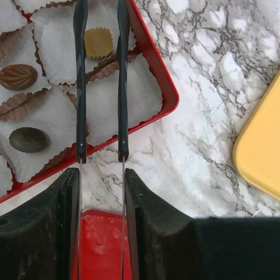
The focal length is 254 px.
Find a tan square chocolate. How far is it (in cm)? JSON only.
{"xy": [98, 43], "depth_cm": 22.9}
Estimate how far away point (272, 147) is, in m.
0.272
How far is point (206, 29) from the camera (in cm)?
25.5
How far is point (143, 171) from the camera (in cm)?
26.9
